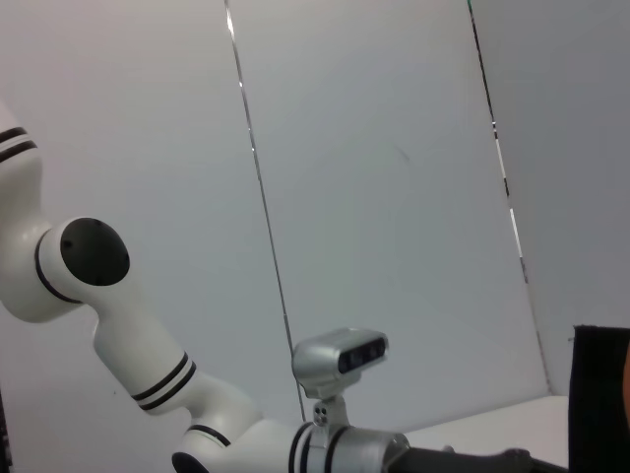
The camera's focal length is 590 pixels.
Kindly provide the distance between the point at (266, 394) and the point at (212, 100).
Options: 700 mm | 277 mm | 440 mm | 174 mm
440 mm
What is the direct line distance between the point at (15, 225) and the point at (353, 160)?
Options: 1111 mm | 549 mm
549 mm
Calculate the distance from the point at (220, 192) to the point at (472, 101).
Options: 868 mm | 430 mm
430 mm
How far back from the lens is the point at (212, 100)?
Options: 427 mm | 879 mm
879 mm
